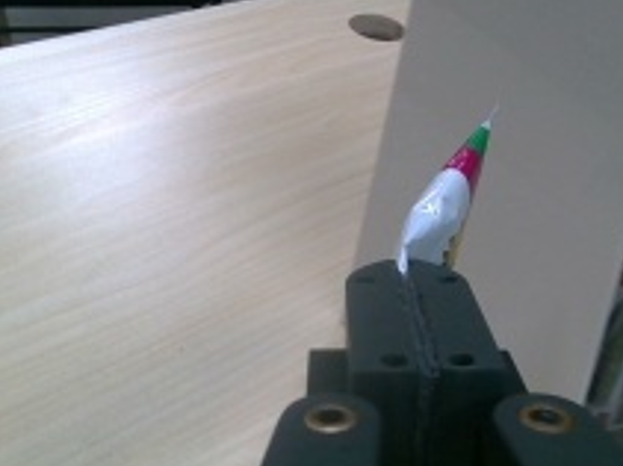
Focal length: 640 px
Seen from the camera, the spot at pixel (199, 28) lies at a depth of 0.493 meters.
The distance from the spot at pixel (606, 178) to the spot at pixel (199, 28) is 0.389 meters.
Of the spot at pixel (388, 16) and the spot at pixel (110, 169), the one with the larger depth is the spot at pixel (388, 16).
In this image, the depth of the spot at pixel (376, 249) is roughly 0.261 meters.
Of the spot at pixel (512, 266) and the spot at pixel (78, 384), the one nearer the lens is the spot at pixel (512, 266).
